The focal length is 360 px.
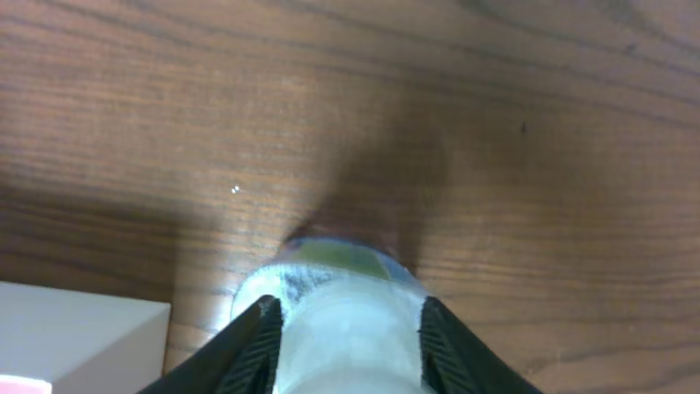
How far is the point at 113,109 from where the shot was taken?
0.215 metres

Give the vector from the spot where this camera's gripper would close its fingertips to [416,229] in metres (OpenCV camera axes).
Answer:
(0.043, -0.014, 0.126)

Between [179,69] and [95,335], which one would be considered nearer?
[95,335]

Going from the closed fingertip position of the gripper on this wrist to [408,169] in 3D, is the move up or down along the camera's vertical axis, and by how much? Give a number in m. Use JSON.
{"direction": "up", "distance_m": 0.051}

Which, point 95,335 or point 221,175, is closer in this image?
point 95,335

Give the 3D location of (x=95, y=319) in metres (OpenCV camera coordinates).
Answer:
(-0.126, 0.062, 0.176)

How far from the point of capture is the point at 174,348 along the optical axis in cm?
21.4

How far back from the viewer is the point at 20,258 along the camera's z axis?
0.693ft

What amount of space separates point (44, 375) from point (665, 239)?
0.329 metres

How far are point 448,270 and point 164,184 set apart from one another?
7.20 inches

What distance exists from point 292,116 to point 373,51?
6.5cm

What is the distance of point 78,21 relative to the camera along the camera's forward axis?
21.5 centimetres

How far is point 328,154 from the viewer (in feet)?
0.719

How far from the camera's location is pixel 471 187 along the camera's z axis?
0.728 feet

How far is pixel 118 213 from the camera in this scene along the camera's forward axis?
0.702 ft

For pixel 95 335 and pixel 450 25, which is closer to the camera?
pixel 95 335

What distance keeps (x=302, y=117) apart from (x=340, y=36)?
0.185 feet

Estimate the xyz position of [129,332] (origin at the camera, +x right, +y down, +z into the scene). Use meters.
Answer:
(-0.104, 0.066, 0.169)

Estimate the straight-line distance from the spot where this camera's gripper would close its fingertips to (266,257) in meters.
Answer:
0.131

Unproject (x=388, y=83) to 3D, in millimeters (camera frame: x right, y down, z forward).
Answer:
(26, -70, 221)

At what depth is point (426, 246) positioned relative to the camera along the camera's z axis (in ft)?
0.723

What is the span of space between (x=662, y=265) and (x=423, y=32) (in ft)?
0.698

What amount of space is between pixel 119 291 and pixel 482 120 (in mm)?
247

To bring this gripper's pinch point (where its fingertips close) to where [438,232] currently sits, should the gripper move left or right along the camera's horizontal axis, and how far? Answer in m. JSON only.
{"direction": "right", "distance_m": 0.057}

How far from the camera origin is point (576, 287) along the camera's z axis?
0.732 feet
